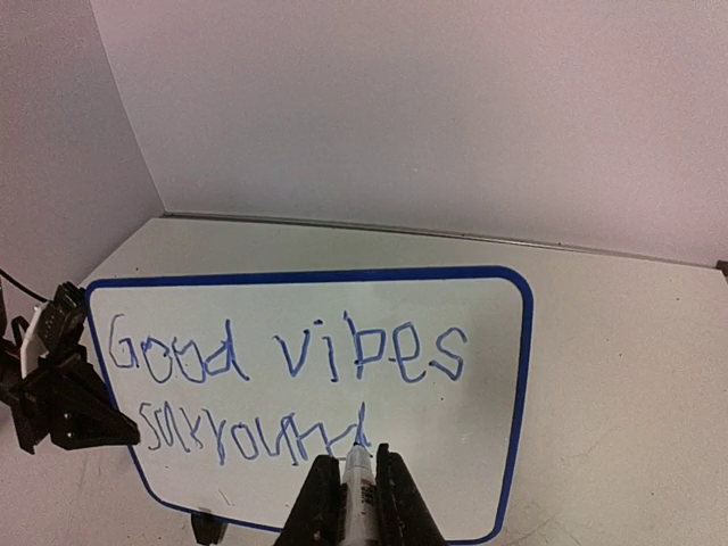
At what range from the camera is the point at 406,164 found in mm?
561

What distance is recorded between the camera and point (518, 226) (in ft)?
1.814

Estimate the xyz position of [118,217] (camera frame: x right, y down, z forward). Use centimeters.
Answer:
(-52.0, -11.9, 74.6)

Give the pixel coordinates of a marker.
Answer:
(357,466)

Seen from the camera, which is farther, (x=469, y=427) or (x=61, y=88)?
(x=61, y=88)

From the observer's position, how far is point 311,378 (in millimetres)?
215

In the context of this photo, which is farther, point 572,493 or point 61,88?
point 61,88

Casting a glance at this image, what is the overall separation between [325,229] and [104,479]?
47.7 centimetres

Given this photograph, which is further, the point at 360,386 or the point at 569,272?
the point at 569,272

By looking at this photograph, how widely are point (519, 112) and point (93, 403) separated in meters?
0.551

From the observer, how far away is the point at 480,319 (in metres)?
0.189

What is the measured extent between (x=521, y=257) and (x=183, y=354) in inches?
17.09

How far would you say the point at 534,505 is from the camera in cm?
26.0

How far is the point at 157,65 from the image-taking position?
1.964 feet

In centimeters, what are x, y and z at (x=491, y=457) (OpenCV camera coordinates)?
(8.0, 10.9, 20.2)

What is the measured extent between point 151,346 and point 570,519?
1.128ft

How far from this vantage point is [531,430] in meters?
0.313

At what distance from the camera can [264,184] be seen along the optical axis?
0.695 meters
